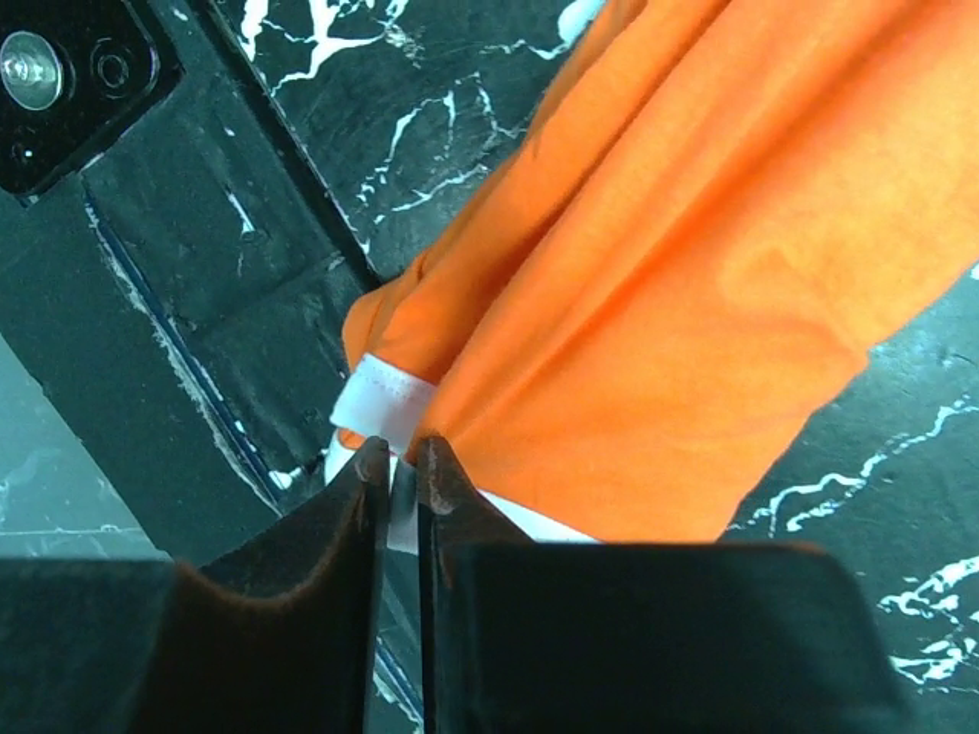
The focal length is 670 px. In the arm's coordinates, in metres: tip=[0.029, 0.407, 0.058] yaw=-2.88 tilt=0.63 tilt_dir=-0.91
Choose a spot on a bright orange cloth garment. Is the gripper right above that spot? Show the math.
Bright orange cloth garment: at (788, 152)
Where the gripper would land: (415, 433)
Error right in the picture ~ 0.075 m
Error up in the picture ~ 0.064 m
Picture right, in the arm's axes = (cos(yaw), sin(yaw)) = (cos(-2.88), sin(-2.88)) = (-0.966, -0.259)
Picture up, in the arm's axes = (-sin(yaw), cos(yaw)) = (0.259, -0.966)
Move = error right * picture right + error up * picture up = 0.075 * (-0.966, -0.259) + 0.064 * (0.259, -0.966) = (-0.056, -0.081) m
New position = tip + move = (0.029, 0.407) + (-0.056, -0.081) = (-0.027, 0.326) m
Length of the move = sqrt((-0.056)**2 + (-0.081)**2) = 0.098 m
Lined up (within 0.02 m)? 0.098 >= 0.02, so no
